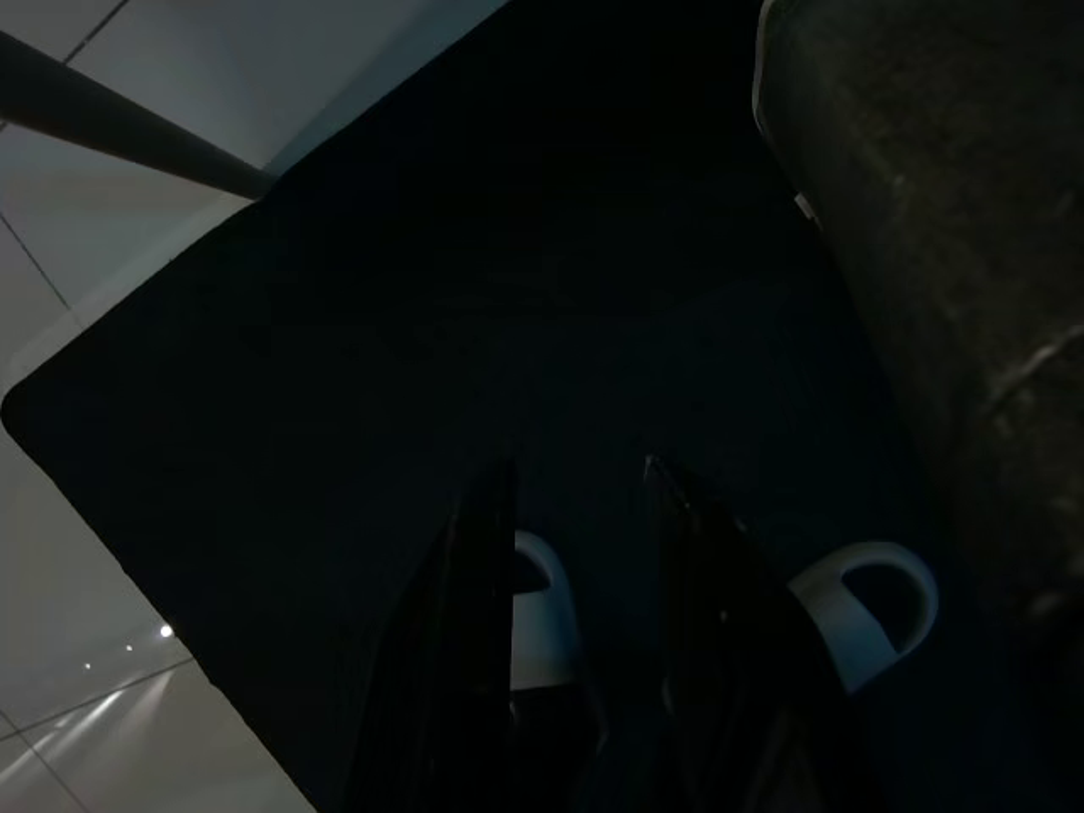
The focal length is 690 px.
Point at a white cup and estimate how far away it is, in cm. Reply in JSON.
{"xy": [849, 639], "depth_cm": 46.1}
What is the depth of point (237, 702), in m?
0.64
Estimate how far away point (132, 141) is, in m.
0.31
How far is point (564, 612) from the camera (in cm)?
49.9
